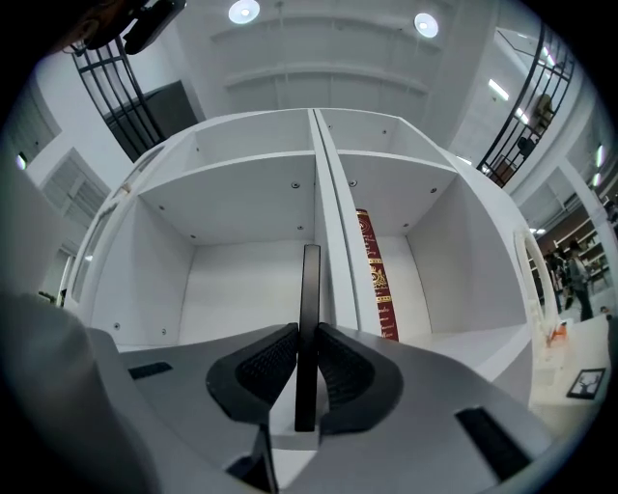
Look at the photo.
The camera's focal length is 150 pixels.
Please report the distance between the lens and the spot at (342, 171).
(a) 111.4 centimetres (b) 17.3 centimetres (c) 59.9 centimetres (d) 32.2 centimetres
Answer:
(b)
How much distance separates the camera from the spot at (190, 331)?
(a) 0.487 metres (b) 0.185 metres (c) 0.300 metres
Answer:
(c)
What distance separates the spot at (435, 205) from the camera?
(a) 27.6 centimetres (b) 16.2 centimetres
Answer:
(a)
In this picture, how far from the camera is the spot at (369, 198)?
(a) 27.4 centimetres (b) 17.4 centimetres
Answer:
(a)
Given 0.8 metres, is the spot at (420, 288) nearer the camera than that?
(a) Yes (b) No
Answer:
(a)
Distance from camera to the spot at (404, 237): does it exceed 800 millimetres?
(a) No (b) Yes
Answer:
(a)
